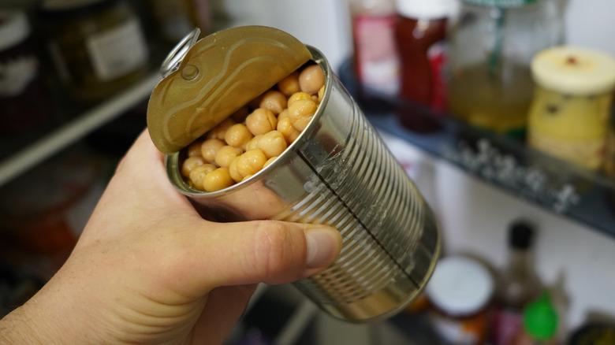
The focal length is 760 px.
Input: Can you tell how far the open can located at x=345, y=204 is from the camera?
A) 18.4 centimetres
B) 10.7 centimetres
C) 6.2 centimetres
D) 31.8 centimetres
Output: D
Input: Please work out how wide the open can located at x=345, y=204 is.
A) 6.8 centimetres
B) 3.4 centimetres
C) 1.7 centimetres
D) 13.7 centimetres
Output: A
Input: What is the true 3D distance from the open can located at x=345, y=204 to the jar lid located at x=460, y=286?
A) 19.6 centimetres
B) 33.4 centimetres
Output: B
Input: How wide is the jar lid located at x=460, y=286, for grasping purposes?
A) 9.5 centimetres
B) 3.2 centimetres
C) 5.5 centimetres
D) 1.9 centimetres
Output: C
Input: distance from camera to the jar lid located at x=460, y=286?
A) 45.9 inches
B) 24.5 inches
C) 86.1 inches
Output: B
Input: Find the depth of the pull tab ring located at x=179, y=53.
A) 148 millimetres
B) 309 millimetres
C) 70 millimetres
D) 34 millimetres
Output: B
